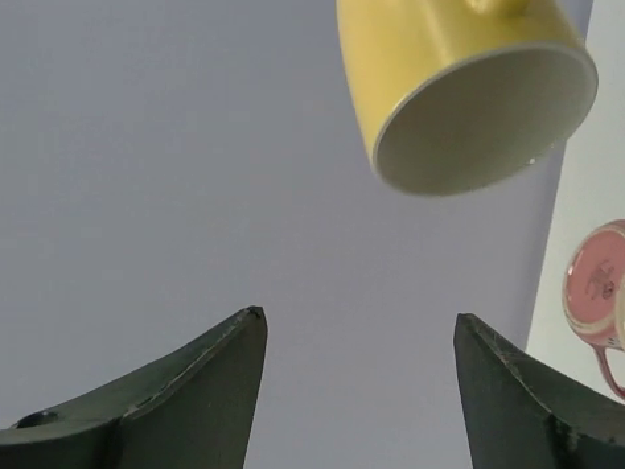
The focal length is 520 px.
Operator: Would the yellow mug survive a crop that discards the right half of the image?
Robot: no
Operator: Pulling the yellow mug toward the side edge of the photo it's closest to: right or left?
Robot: right
